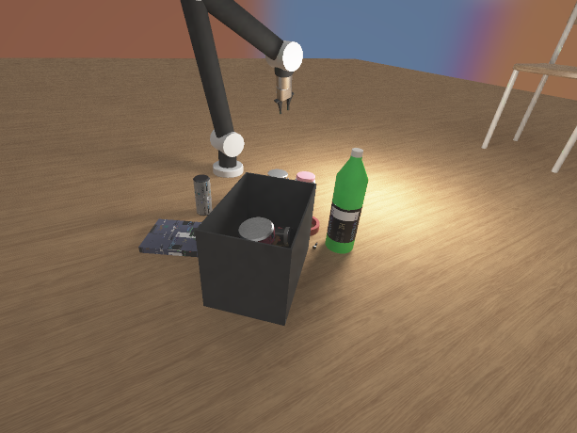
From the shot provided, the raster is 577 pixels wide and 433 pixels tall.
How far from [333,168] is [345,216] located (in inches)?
25.91

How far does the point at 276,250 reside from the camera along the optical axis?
59.9 centimetres

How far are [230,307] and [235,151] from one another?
29.68 inches

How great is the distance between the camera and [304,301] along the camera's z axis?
772 mm

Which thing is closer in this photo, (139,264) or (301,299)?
(301,299)

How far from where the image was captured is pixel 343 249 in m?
0.94

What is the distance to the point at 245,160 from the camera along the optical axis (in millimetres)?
1505

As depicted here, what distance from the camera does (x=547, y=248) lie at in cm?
104.7

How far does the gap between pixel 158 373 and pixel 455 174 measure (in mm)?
1503

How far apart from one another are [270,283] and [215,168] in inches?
31.93

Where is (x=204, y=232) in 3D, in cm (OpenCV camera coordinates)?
(-16.7, 3.3, 61.8)

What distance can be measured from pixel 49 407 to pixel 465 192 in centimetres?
151.2

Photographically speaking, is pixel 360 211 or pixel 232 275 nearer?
pixel 232 275

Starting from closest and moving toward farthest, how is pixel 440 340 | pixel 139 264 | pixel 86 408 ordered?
pixel 86 408, pixel 440 340, pixel 139 264

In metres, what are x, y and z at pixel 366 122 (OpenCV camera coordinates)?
(0.555, -0.666, 2.233)

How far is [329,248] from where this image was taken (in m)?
0.95

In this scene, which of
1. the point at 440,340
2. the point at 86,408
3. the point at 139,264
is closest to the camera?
the point at 86,408

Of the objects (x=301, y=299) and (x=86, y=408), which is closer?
(x=86, y=408)

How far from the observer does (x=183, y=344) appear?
25.46 inches

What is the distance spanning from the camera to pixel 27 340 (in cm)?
63.0

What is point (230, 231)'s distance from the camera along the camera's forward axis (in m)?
0.82

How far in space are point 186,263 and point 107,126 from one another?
1371 millimetres

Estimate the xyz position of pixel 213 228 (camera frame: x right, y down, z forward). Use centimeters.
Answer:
(-17.1, 2.7, 70.1)
